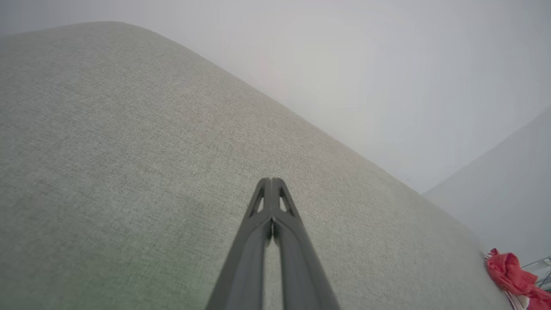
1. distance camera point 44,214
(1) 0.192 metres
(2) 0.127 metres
2
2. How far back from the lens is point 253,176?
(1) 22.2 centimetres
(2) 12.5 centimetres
1
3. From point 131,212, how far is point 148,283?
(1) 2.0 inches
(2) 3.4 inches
1
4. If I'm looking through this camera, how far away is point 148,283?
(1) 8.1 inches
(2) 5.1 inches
2
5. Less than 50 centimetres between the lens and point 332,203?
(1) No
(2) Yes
2
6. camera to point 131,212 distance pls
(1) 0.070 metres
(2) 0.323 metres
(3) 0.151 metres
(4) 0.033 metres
3
